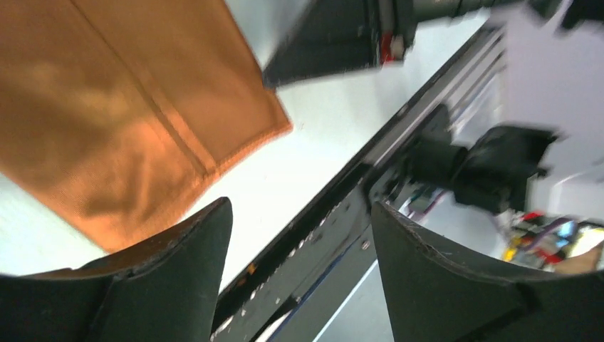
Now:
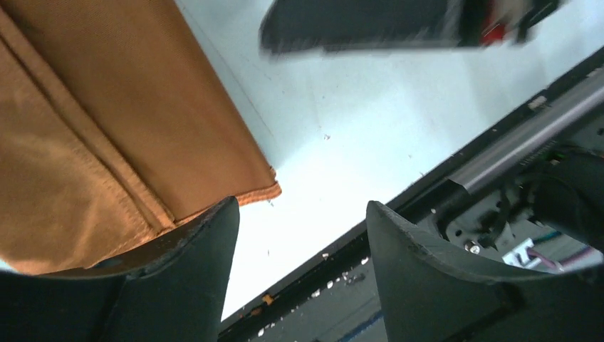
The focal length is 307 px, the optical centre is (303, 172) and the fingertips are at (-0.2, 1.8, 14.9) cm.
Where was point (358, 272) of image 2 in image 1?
[318, 232]
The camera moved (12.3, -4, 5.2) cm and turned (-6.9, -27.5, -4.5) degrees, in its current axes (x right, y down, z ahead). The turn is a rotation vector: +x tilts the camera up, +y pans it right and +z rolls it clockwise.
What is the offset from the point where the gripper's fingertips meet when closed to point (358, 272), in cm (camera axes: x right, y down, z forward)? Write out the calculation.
In image 1: (318, 232)
Lens distortion: small
Corrected for the turn = (318, 232) rotated by (6.9, 27.5, 4.5) degrees = (476, 207)
Shift in x = 476 - 358 = 118 px
Pixels from centre = 476 - 303 = 173 px
Depth = (focal length * move right - pixels from centre * move ahead) / shift = (307 * 12.3 - 173 * 5.2) / 118 = (3776.1 - 899.6) / 118 = 2876.5 / 118 = 24.4 cm
Right of the camera = (x - centre x) * depth / focal length = (358 - 303) * 24.4 / 307 = 4.4 cm
Down from the camera = (y - centre y) * depth / focal length = (272 - 172) * 24.4 / 307 = 7.9 cm
Offset = (right, down, depth) - fingertips = (4.4, 7.9, 24.4) - (-0.2, 1.8, 14.9) = (4.6, 6.1, 9.5) cm
Between the fingers? no
